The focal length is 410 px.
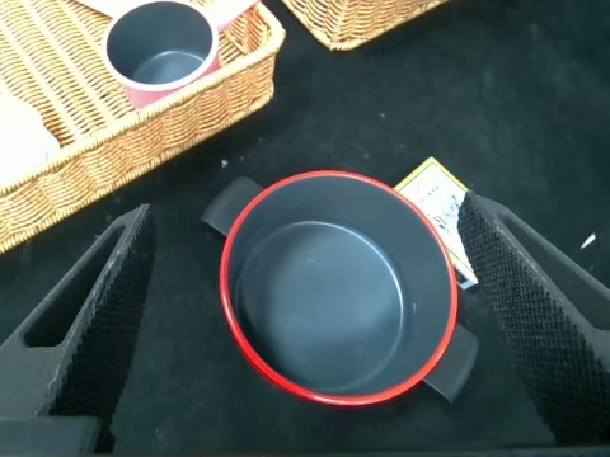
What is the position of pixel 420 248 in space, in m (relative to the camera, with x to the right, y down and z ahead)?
(0.078, 0.013, 0.289)

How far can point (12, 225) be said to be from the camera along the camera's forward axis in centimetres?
26.8

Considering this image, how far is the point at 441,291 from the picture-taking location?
267 mm

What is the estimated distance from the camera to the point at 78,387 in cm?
7.0

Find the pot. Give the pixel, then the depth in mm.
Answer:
(339, 286), 315 mm

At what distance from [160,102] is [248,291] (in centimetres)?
14.8

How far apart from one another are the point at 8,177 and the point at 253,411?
0.217m

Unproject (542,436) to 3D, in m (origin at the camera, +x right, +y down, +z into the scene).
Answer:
(0.166, 0.146, 0.299)

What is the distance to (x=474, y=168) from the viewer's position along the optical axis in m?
0.385

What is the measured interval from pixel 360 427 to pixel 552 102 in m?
0.373

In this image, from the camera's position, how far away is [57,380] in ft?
0.211

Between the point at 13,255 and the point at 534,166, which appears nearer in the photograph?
the point at 13,255

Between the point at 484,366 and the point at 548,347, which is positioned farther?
the point at 484,366

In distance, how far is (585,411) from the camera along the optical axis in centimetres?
7.9

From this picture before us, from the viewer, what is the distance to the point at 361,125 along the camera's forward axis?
1.255ft

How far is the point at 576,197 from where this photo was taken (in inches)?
15.40

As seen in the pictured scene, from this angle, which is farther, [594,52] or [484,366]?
[594,52]

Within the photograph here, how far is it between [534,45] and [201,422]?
0.500 meters
